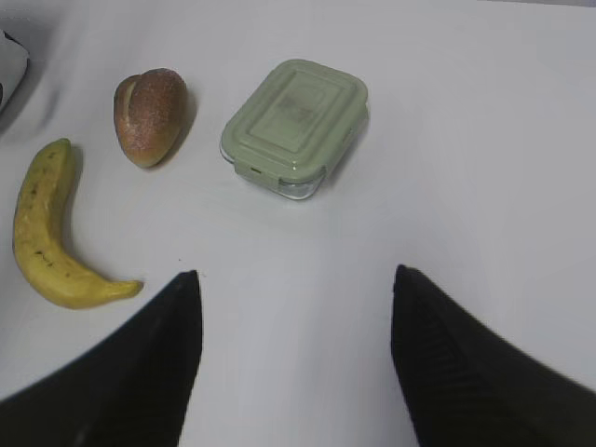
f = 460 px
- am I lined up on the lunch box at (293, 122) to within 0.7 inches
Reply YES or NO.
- NO
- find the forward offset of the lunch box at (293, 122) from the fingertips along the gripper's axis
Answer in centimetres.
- 30.6 centimetres
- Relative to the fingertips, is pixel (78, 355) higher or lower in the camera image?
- lower
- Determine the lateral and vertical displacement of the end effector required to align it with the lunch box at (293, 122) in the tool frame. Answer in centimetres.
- right: 0.4 centimetres, down: 2.8 centimetres
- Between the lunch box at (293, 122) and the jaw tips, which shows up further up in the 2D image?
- the lunch box at (293, 122)
